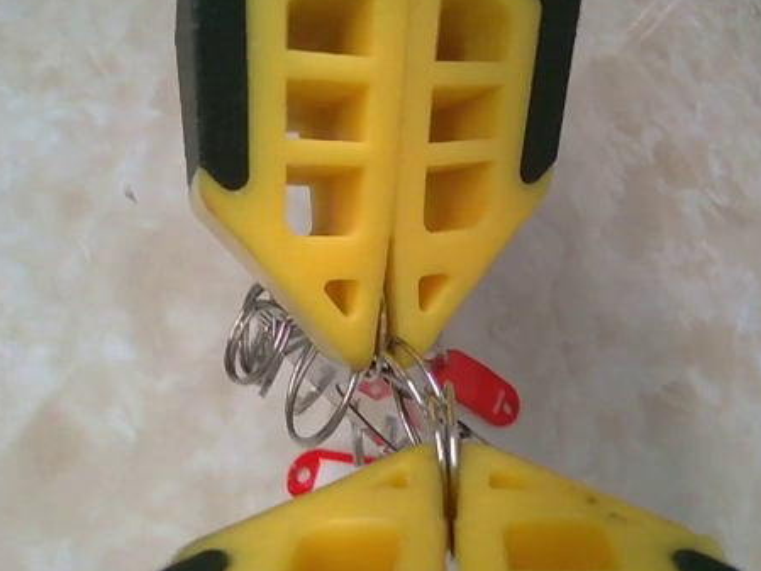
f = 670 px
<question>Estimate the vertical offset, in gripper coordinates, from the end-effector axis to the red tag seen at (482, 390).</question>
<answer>Down by 13cm.</answer>
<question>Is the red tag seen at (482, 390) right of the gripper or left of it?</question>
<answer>Right.</answer>
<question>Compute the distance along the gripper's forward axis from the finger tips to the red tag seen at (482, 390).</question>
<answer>18cm.</answer>
